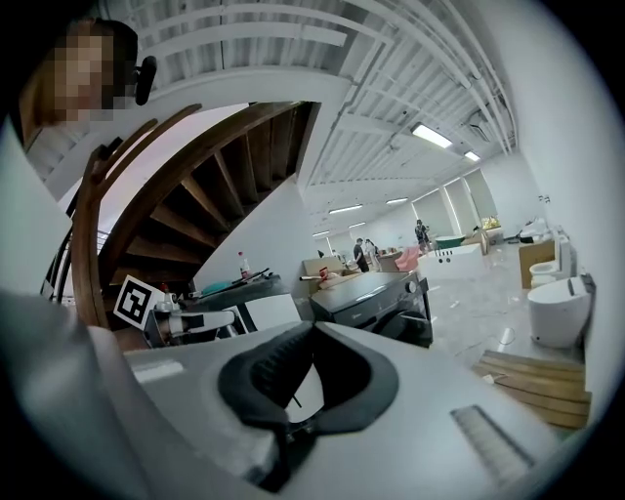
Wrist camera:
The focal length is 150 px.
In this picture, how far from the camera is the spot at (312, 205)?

13.9 ft

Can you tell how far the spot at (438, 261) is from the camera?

9.3 ft

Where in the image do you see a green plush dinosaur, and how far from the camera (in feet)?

not in this picture

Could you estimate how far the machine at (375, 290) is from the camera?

2.4 ft

